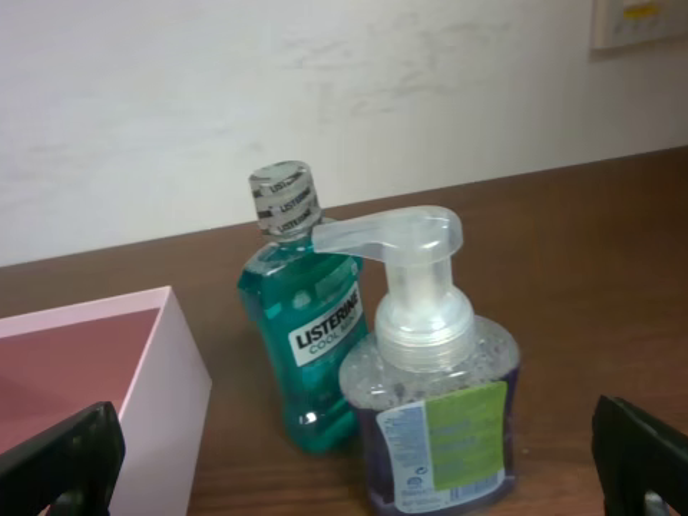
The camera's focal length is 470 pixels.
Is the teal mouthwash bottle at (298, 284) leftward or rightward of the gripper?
left

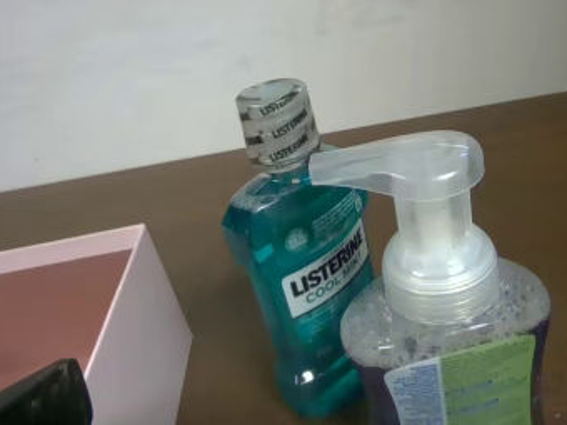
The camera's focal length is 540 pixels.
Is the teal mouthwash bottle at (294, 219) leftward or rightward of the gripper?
left

